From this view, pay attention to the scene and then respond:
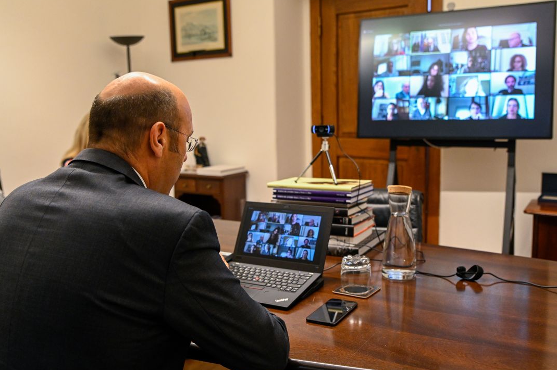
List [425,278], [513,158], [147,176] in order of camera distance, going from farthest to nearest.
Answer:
[513,158]
[425,278]
[147,176]

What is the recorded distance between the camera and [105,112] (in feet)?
3.50

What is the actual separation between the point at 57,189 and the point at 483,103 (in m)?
2.60

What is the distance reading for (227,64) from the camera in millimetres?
4445

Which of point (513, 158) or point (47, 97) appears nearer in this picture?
point (513, 158)

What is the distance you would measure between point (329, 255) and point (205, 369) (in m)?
0.58

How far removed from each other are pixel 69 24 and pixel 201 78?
1.25m

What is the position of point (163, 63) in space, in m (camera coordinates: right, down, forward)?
(-1.07, -1.13, 4.80)

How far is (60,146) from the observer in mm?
4633

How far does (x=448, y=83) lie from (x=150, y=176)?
7.82 ft

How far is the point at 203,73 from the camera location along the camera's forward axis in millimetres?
4582

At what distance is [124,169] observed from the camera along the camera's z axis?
3.48 feet

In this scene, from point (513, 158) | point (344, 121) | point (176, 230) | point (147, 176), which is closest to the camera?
point (176, 230)

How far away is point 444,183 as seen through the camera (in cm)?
378

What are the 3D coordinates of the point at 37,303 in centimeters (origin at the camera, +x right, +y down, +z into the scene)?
(-43, 21, 92)

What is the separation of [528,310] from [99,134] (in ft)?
3.56

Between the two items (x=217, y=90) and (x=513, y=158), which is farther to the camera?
(x=217, y=90)

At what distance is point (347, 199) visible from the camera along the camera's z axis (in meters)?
1.76

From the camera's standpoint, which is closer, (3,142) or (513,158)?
(513,158)

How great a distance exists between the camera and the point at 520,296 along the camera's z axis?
1.35m

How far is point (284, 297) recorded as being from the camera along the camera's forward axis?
1.34 metres

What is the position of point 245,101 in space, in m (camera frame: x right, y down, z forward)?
(-0.29, -0.72, 4.41)

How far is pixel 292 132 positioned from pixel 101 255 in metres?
3.64
